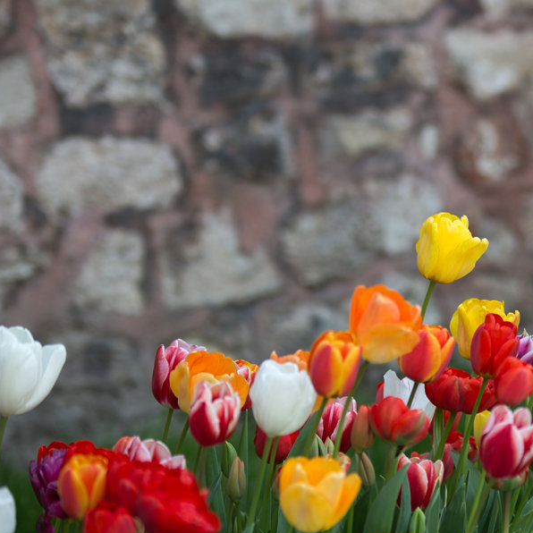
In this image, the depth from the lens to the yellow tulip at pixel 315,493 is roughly 1.07 metres.
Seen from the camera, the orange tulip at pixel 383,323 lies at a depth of 1.13 metres.
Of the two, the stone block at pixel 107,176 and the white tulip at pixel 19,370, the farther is the stone block.
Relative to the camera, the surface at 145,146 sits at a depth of 2.59 metres.
